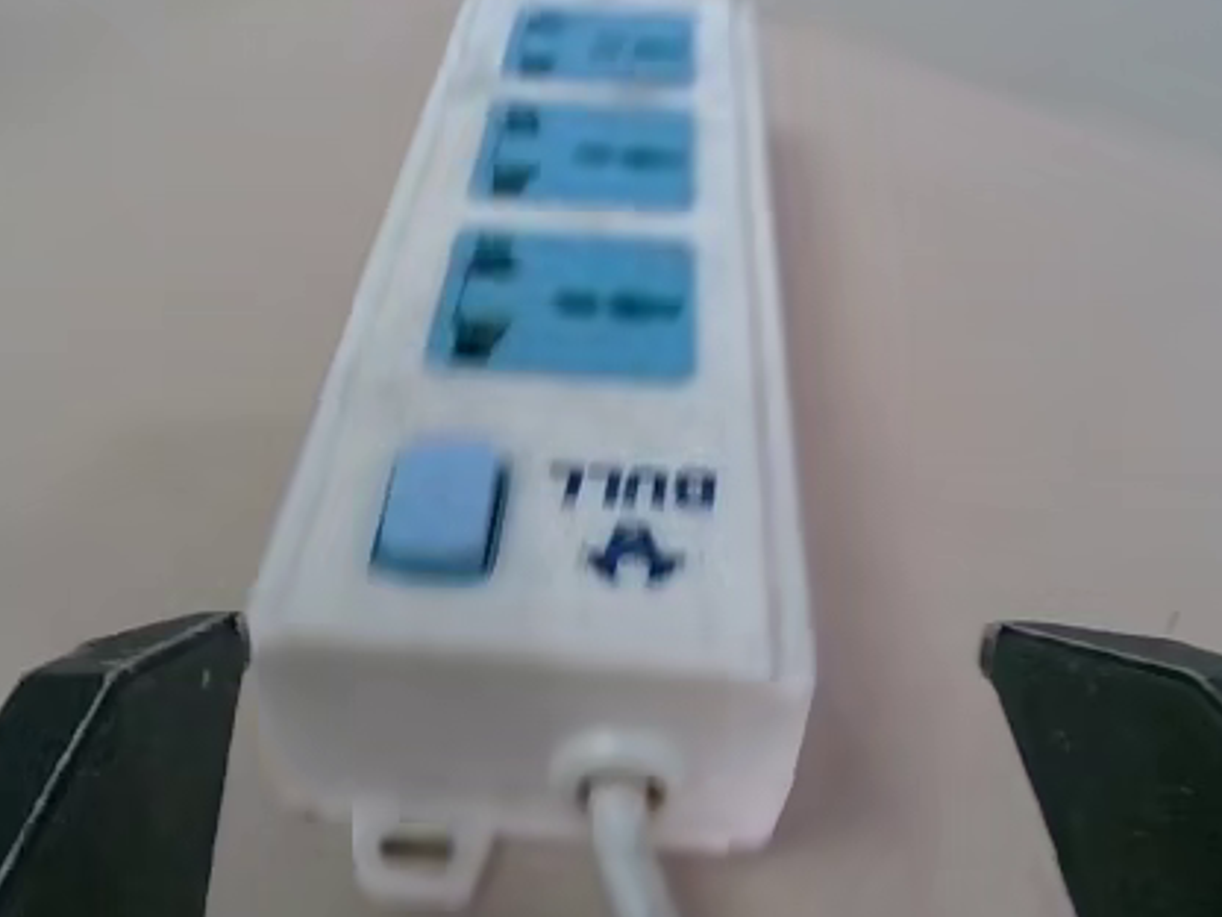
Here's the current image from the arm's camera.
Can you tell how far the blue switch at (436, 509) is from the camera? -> approximately 12.8 cm
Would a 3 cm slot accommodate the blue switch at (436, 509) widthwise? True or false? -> true
